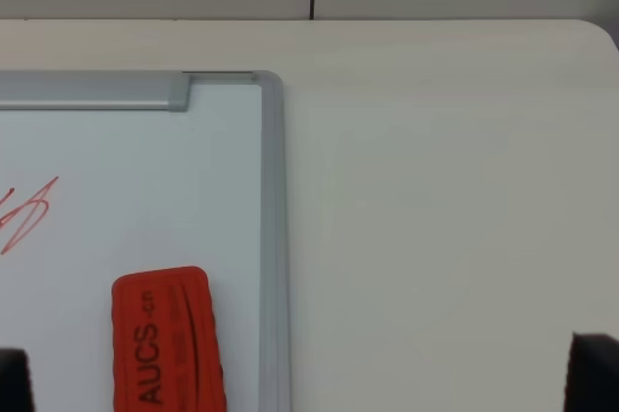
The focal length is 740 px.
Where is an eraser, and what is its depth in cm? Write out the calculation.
Pixel: (168, 365)
Endpoints: (113, 370), (219, 357)
Apparent span = sqrt((219 - 113)^2 + (370 - 357)^2) = 107 px
Physical span: about 5.4 cm
Distance = focal length * physical span / apparent span = 740 * 5.4 / 107 = 37.3 cm
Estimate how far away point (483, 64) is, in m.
0.604
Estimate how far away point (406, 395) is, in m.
0.402
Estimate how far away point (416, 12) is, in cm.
64.1
